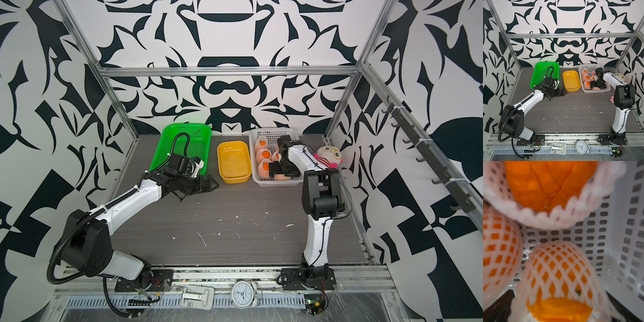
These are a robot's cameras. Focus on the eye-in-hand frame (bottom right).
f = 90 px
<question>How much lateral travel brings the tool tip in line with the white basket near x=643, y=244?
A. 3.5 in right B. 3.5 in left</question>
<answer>A</answer>
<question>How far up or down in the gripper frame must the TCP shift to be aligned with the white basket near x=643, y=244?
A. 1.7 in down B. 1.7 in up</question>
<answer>B</answer>
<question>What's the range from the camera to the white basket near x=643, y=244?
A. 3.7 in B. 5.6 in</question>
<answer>A</answer>
